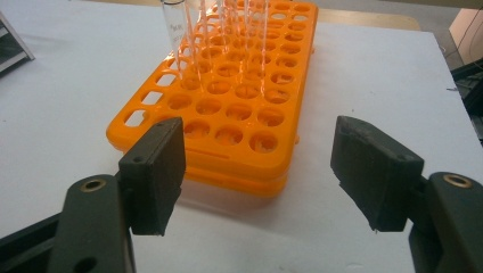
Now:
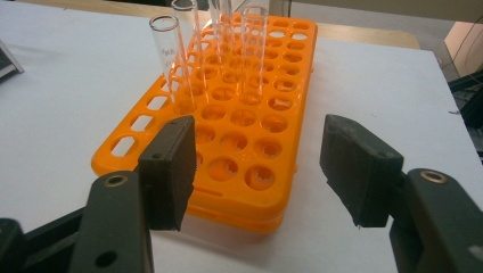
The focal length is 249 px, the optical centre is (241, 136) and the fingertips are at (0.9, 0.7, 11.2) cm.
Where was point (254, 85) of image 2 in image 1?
[257, 63]
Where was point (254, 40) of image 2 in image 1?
[257, 22]
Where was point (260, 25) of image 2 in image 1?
[262, 8]
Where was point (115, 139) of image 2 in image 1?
[128, 112]
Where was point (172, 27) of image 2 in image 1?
[180, 1]
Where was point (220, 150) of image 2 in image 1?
[226, 119]
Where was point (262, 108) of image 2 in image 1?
[265, 83]
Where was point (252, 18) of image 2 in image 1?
[254, 2]
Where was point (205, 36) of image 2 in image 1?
[210, 20]
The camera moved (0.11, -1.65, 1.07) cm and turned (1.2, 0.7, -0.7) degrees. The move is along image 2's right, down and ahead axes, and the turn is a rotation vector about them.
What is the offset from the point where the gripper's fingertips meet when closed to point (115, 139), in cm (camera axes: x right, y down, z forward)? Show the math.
Same point in image 1: (128, 112)
Lens distortion: small
With the camera's turn undone = (128, 112) rotated by (-1.2, -0.7, 0.7) degrees = (125, 116)
Disparity in y = 116 - 139 = -23 px
Pixels from centre = 116 - 136 = -20 px
Depth = (focal length * move down - pixels from centre * move ahead) / disparity = (249 * (-1.65) - (-20) * 1.07) / (-23) = (-410.85 - (-21.4)) / (-23) = -389.45 / (-23) = 16.9 cm
Right of the camera = (x - centre x) * depth / focal length = (115 - 241) * 16.9 / 249 = -8.6 cm
Down from the camera = (y - centre y) * depth / focal length = (139 - 136) * 16.9 / 249 = 0.2 cm
Offset = (right, down, depth) - fingertips = (-8.6, 0.2, 16.9) - (0.9, 0.7, 11.2) = (-9.5, -0.5, 5.7) cm
Between the fingers? no
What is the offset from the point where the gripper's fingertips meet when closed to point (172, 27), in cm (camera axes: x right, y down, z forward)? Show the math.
Same point in image 1: (180, 1)
Lens distortion: small
With the camera's turn undone = (180, 1) rotated by (-1.2, -0.7, 0.7) degrees = (179, 7)
Disparity in y = 7 - 27 = -20 px
Pixels from centre = 7 - 136 = -129 px
Depth = (focal length * move down - pixels from centre * move ahead) / disparity = (249 * (-1.65) - (-129) * 1.07) / (-20) = (-410.85 - (-138.03)) / (-20) = -272.82 / (-20) = 13.6 cm
Right of the camera = (x - centre x) * depth / focal length = (172 - 241) * 13.6 / 249 = -3.8 cm
Down from the camera = (y - centre y) * depth / focal length = (27 - 136) * 13.6 / 249 = -6.0 cm
Offset = (right, down, depth) - fingertips = (-3.8, -6.0, 13.6) - (0.9, 0.7, 11.2) = (-4.7, -6.7, 2.4) cm
Between the fingers? no
